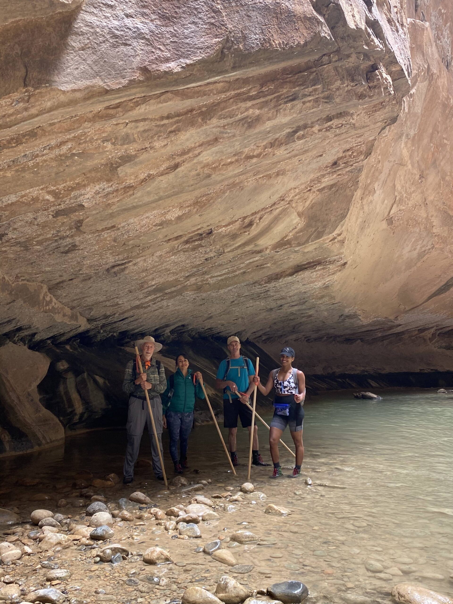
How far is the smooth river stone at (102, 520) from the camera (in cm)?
404.7
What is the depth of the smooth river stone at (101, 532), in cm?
375.4
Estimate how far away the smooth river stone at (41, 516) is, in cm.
418.0
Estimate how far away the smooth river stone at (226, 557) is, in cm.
324.8
